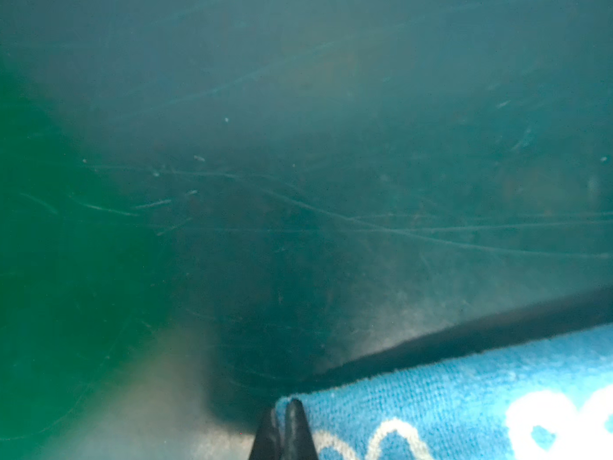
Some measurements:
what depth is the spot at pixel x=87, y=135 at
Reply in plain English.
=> The spot at pixel x=87, y=135 lies at roughly 3.4 in from the camera.
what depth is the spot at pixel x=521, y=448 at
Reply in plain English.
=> The spot at pixel x=521, y=448 lies at roughly 3.8 in from the camera.
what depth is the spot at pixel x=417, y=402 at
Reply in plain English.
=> The spot at pixel x=417, y=402 lies at roughly 3.8 in from the camera.
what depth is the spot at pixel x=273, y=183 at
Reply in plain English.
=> The spot at pixel x=273, y=183 lies at roughly 3.5 in from the camera.
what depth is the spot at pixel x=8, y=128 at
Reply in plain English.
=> The spot at pixel x=8, y=128 lies at roughly 3.4 in from the camera.
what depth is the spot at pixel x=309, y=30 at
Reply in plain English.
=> The spot at pixel x=309, y=30 lies at roughly 3.4 in from the camera.
